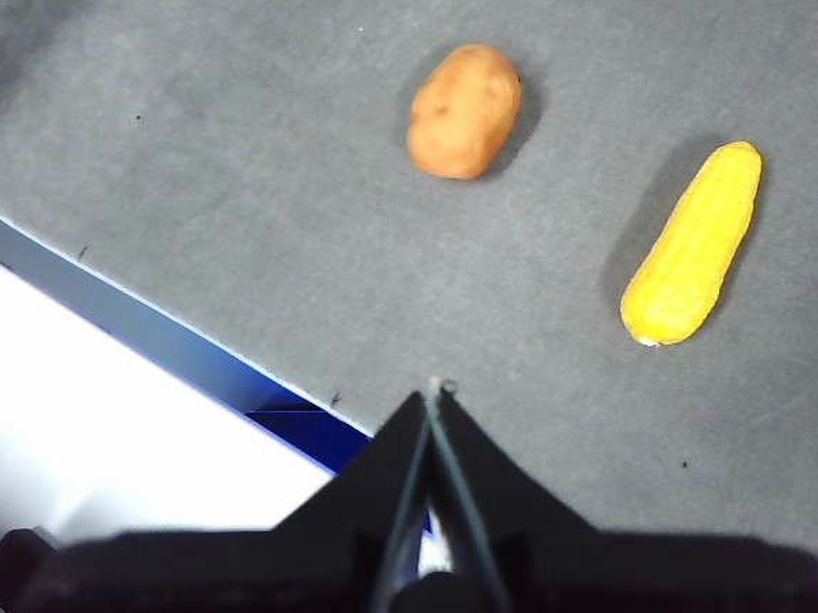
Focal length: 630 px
[request] For someone facing the camera, would it be right to tell them the potato is on their right compared to the yellow corn cob?
[reply] Yes
[request] If the arm must grab whichever item is horizontally nearer the right edge of the image, which does it take, the yellow corn cob or the potato?
[reply] The yellow corn cob
[request] In a y-up frame laid over the photo, is the y component of the offset vector from the potato toward the yellow corn cob positive or negative?
[reply] Negative
